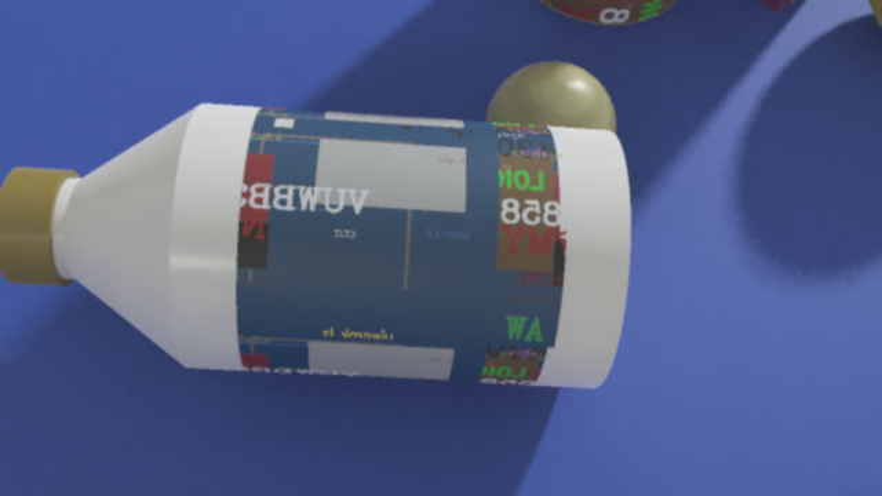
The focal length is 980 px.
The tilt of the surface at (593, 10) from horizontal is 90 degrees.
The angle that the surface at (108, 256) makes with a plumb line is 33 degrees.
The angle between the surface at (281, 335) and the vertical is 17 degrees.
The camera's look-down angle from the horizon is 58 degrees.
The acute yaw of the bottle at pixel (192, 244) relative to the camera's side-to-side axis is 1 degree.
